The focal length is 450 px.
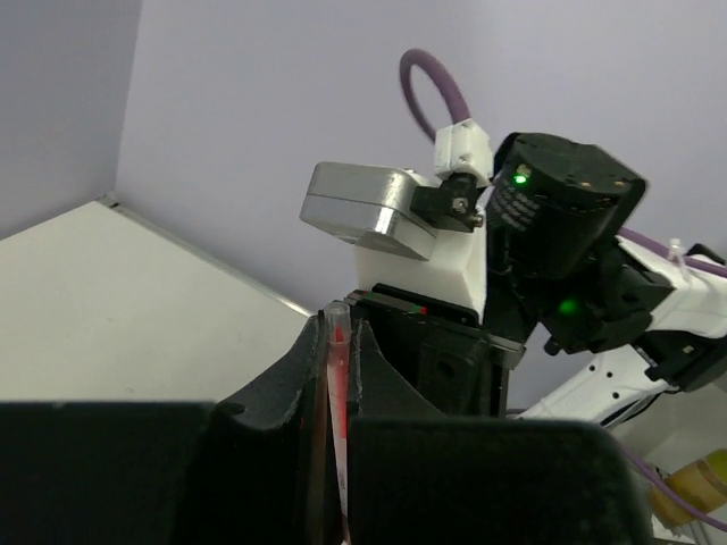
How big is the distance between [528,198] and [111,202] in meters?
0.845

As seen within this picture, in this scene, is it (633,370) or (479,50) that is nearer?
(633,370)

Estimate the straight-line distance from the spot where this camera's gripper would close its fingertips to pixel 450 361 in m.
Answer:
0.045

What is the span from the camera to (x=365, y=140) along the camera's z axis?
27.71 inches

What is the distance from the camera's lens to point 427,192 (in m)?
0.161

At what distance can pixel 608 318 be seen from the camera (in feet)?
0.851

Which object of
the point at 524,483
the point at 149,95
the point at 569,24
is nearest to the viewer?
the point at 524,483

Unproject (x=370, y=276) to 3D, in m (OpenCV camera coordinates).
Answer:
(0.004, 0.000, 0.205)

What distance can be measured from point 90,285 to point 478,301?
0.646 metres

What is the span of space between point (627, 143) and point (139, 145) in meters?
0.799

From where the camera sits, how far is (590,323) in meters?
0.261

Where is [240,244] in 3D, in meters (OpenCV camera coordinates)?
(-0.231, -0.058, 0.845)

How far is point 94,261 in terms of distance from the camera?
2.257ft

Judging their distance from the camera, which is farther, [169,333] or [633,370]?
[169,333]

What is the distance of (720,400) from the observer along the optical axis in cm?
81.5

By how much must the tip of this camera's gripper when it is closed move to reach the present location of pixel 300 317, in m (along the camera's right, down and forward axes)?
(-0.105, 0.058, 0.653)

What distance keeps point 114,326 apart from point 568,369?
2.484ft

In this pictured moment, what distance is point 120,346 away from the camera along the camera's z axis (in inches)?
23.42

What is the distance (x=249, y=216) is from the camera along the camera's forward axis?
0.813 meters

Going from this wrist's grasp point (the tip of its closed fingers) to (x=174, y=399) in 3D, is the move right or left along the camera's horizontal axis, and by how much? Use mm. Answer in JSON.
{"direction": "left", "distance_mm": 236}

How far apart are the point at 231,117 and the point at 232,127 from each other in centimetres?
1.6

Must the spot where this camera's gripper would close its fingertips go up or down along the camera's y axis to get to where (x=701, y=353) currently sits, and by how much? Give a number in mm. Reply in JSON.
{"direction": "down", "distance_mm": 58}

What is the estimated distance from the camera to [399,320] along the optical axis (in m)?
0.188

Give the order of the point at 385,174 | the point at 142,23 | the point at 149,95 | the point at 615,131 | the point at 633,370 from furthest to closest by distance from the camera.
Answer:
the point at 149,95, the point at 142,23, the point at 615,131, the point at 633,370, the point at 385,174

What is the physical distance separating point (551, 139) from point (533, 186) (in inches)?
1.58

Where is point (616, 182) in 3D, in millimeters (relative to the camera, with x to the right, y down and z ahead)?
(118, -43, 205)

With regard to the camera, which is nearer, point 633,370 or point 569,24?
point 633,370
